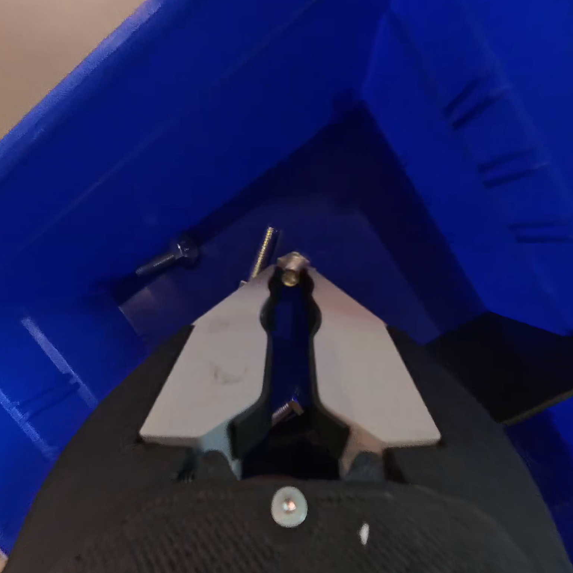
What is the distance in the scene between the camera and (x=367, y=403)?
70 mm

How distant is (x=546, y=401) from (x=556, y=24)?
100 millimetres

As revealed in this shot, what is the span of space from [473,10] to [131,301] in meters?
0.20

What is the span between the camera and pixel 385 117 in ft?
0.48

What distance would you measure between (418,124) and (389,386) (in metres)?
0.11

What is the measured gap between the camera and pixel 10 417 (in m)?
0.12

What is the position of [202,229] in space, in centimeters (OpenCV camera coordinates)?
(-4.9, -3.3, 17.6)

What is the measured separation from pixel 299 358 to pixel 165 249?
0.341ft

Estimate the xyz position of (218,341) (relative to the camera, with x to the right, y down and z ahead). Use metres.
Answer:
(-0.020, 0.016, 0.089)

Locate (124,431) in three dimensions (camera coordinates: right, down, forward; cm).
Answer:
(-3.5, 3.1, 6.5)

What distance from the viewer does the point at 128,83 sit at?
75 mm

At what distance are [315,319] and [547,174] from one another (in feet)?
0.26

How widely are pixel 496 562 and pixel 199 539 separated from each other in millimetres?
44

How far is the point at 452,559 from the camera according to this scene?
0.139ft

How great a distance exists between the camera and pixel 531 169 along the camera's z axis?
0.289 ft

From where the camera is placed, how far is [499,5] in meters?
0.07

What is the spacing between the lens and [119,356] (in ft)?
0.57

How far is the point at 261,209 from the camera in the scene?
0.558ft
